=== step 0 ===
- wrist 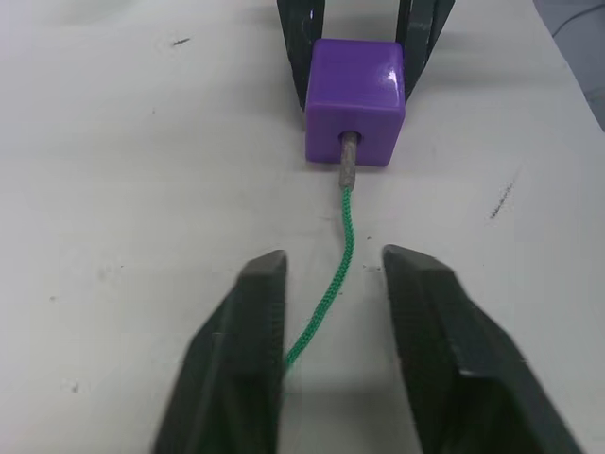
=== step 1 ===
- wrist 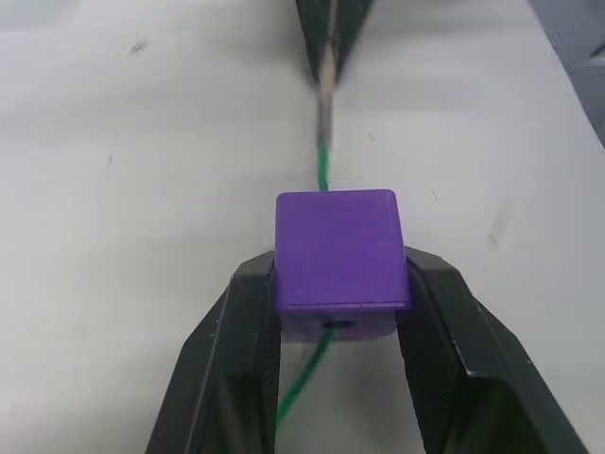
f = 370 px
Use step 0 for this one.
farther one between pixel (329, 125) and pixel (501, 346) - pixel (329, 125)
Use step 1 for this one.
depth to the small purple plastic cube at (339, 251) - 8.1 centimeters
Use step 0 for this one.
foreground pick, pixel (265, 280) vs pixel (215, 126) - pixel (265, 280)
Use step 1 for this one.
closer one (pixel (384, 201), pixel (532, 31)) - pixel (384, 201)
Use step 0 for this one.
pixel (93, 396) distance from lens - 9.6 centimeters
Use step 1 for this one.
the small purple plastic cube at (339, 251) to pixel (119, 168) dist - 9.0 centimeters
